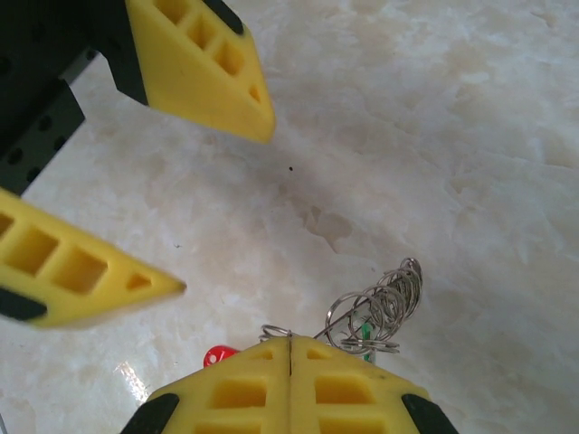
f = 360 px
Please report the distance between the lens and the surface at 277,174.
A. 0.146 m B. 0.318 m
B. 0.318 m
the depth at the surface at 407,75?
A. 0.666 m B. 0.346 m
B. 0.346 m
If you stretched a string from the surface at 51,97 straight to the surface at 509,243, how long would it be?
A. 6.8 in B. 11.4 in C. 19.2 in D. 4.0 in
B. 11.4 in
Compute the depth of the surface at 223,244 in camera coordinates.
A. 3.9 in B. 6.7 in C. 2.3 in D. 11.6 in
D. 11.6 in
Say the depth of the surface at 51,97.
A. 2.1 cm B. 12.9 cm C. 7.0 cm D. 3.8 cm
B. 12.9 cm
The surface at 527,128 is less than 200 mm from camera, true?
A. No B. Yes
A. No
